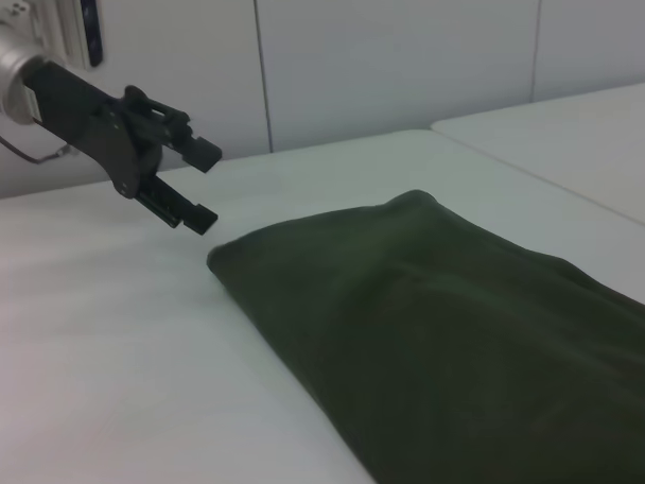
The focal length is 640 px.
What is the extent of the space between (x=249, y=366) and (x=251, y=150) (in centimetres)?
46.6

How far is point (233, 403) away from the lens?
36.1 cm

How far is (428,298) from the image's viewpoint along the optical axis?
444 mm

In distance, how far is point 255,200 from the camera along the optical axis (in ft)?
2.126

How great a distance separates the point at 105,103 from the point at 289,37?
0.363m

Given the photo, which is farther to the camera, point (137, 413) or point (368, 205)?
point (368, 205)

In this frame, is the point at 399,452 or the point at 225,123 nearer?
the point at 399,452

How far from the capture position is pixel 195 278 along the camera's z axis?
1.647ft

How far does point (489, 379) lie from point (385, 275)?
0.418ft

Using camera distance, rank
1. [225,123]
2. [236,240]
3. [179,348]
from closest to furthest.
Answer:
[179,348]
[236,240]
[225,123]

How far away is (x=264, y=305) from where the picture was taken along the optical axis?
436 millimetres

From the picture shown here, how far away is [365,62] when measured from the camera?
82.1 centimetres

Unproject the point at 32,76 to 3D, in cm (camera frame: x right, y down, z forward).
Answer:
(-21.1, -12.0, 47.4)

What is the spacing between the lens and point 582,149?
0.722 meters

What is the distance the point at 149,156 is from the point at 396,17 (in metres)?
0.455

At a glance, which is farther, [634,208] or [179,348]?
[634,208]

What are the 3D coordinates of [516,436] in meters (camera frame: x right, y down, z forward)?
(0.097, 0.098, 0.324)

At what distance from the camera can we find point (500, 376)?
36.7 cm

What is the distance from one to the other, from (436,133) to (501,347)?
1.584 feet

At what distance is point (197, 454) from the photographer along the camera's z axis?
0.328m

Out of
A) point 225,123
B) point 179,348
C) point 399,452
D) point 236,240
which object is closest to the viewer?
point 399,452

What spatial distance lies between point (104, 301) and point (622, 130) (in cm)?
63.0

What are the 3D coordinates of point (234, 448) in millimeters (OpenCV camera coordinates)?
(-44, 105, 330)
